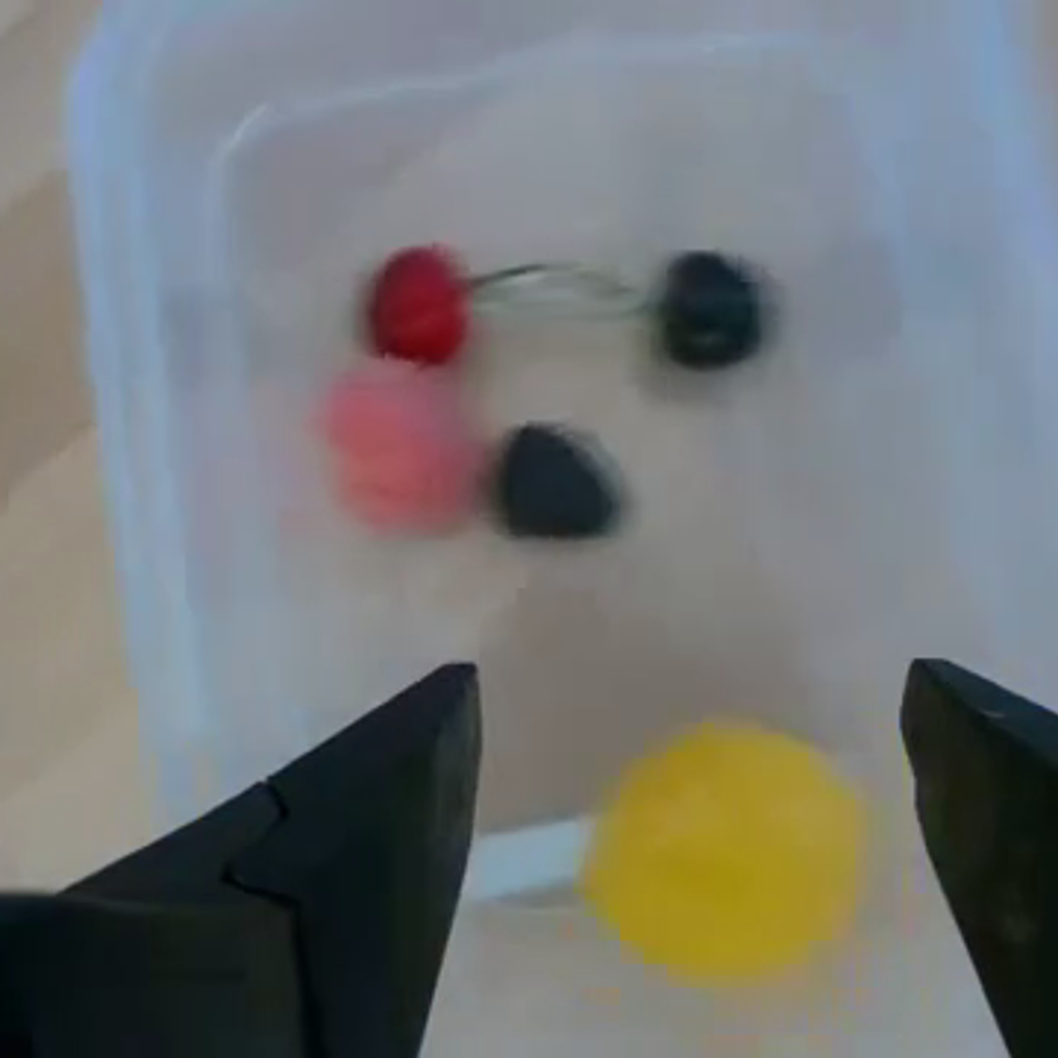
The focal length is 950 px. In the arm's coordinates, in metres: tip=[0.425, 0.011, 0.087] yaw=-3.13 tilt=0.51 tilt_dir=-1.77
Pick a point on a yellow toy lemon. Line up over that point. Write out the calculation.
Yellow toy lemon: at (727, 856)
Going straight down, the gripper lands at: (578, 696)
Offset right in the image ≈ 0.025 m
Offset up in the image ≈ -0.029 m
Image right, in the arm's axes = (cos(yaw), sin(yaw)) = (cos(-3.13), sin(-3.13)) = (-1.000, -0.012)
Image up, in the arm's axes = (-sin(yaw), cos(yaw)) = (0.012, -1.000)
Move = offset right * image right + offset up * image up = 0.025 * (-1.000, -0.012) + (-0.029) * (0.012, -1.000) = (-0.025, 0.029) m
New position = tip + move = (0.425, 0.011) + (-0.025, 0.029) = (0.400, 0.040) m
Length of the move = sqrt((-0.025)^2 + 0.029^2) = 0.038 m
Lined up to begin with (within 0.02 m)? 0.038 >= 0.02, so no
